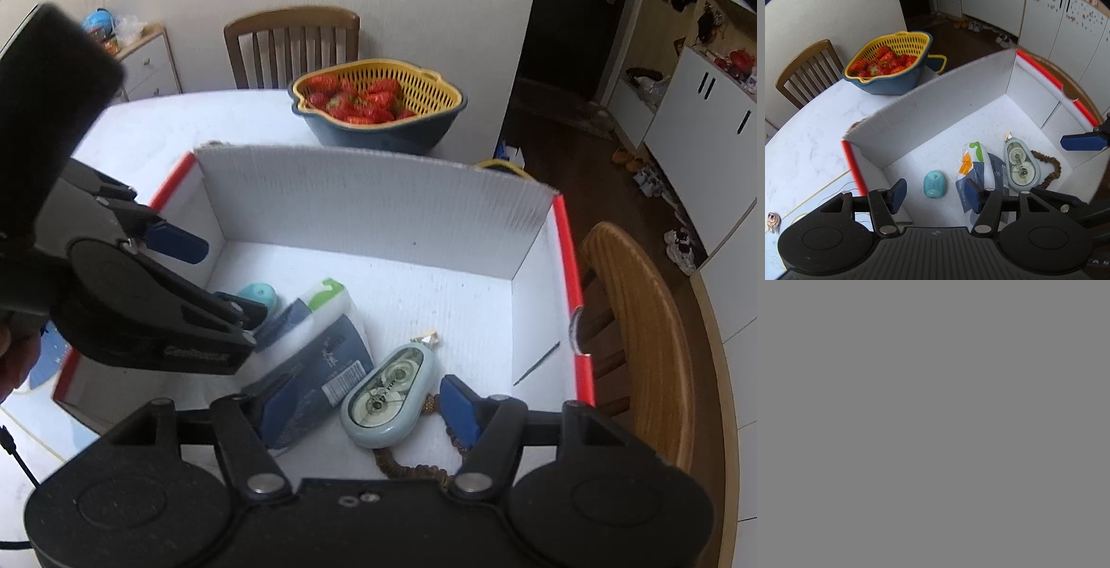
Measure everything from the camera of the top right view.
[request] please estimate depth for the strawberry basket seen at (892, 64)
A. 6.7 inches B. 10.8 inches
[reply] B.
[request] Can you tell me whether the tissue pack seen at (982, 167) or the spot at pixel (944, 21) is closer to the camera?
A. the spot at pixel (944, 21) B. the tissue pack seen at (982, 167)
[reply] B.
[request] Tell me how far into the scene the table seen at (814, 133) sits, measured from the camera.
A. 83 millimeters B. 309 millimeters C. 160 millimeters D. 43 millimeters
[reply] B.
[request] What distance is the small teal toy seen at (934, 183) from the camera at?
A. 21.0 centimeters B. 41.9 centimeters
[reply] A.
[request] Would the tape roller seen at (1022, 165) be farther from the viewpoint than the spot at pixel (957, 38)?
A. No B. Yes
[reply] A.
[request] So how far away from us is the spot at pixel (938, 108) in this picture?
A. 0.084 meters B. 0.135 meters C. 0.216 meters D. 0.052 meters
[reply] C.
